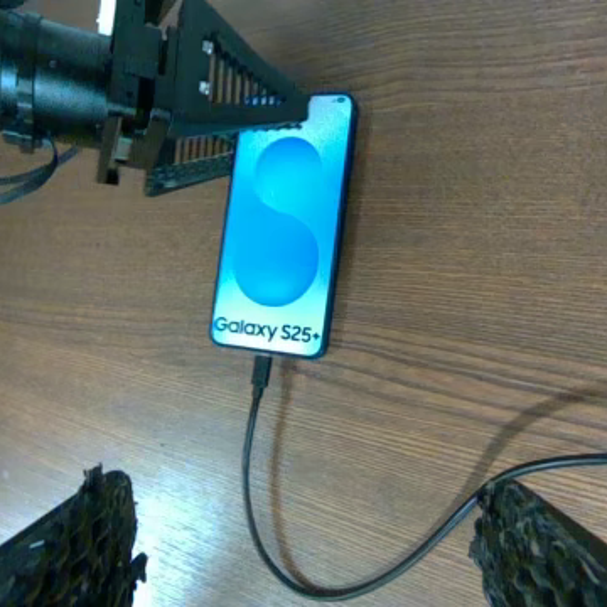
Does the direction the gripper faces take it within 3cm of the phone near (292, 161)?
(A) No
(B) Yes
(B) Yes

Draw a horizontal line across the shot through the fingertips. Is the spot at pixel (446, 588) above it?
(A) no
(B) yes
(A) no

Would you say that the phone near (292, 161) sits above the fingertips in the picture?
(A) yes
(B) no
(A) yes

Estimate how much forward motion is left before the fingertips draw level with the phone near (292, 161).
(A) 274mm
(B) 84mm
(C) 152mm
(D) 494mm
(A) 274mm

